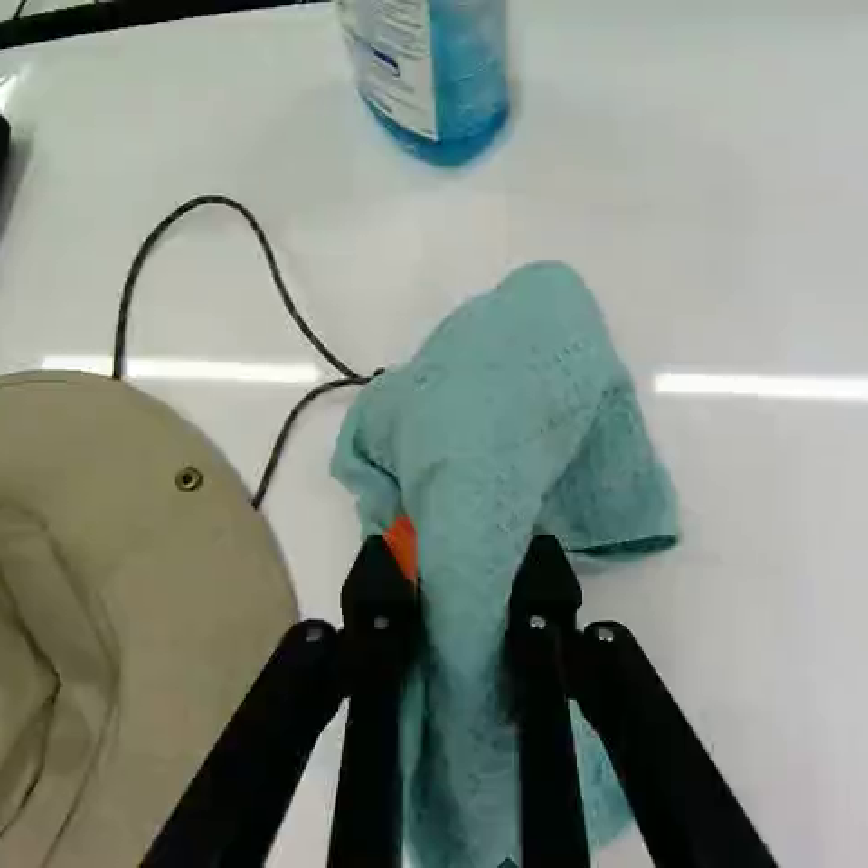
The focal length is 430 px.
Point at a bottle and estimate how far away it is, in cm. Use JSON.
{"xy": [436, 62], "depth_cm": 20.3}
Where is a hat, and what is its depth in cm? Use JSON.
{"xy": [160, 545], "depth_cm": 21.2}
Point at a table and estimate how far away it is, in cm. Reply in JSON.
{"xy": [847, 599], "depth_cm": 18.6}
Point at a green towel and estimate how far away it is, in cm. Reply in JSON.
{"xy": [498, 407], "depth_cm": 11.9}
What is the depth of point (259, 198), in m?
0.266
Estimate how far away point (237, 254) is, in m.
0.258
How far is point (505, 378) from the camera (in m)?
0.123
